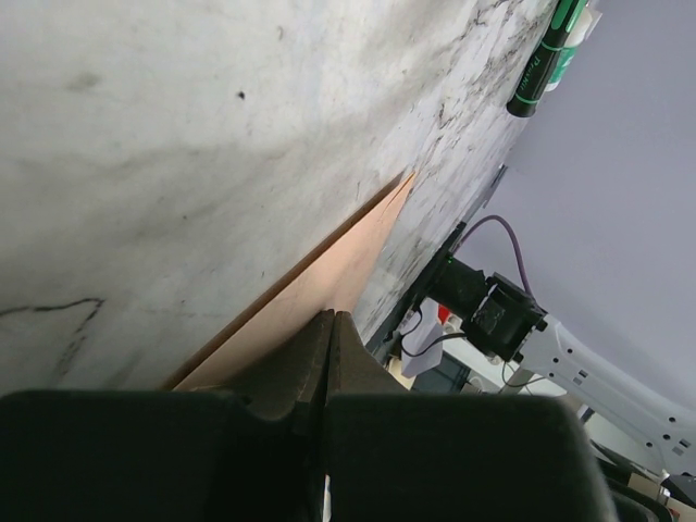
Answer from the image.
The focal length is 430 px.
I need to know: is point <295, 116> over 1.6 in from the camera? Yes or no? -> yes
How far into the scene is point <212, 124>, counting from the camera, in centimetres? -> around 4.8 cm
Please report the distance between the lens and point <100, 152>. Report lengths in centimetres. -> around 3.8 cm
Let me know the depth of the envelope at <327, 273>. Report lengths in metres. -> around 0.123 m
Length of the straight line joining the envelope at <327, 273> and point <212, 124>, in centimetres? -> around 7.8 cm
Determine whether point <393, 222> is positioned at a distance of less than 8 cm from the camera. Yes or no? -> no
